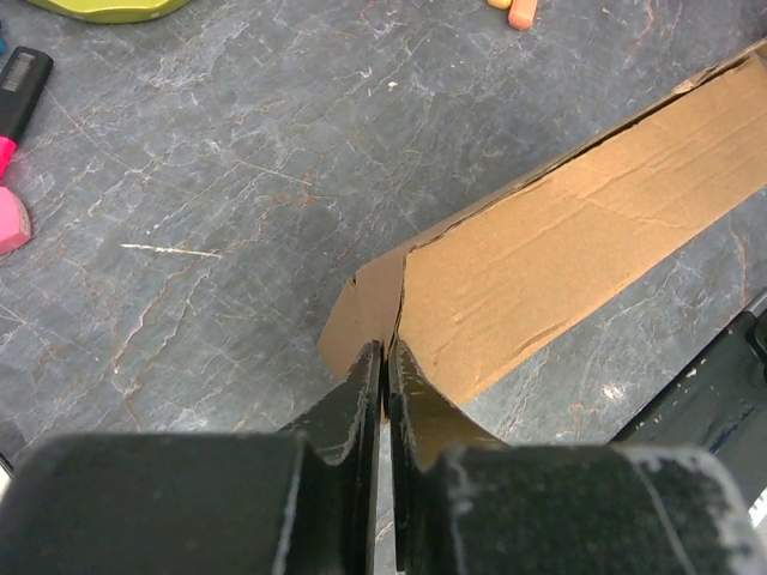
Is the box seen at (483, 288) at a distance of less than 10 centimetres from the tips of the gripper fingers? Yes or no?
Yes.

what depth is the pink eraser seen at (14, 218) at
Its depth is about 30 centimetres.

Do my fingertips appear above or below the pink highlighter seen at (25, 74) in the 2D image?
The fingertips appear below the pink highlighter seen at (25, 74) in the 2D image.

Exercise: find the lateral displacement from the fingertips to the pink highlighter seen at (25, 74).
Roughly 25 centimetres to the left.

